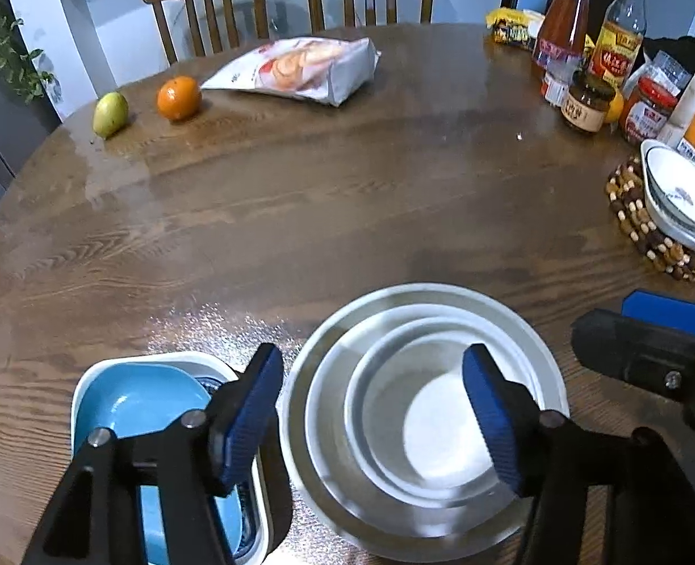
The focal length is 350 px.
depth of the surface at <368, 45>
Answer in inches. -> ~13.5 inches
What is the direct line distance between the surface at <223, 246> and the surface at <398, 66>? Answer in inches. -> ~14.1 inches
What's the 3D distance the surface at <172, 297> to the surface at <329, 79>? Answer in inches. -> ~10.6 inches
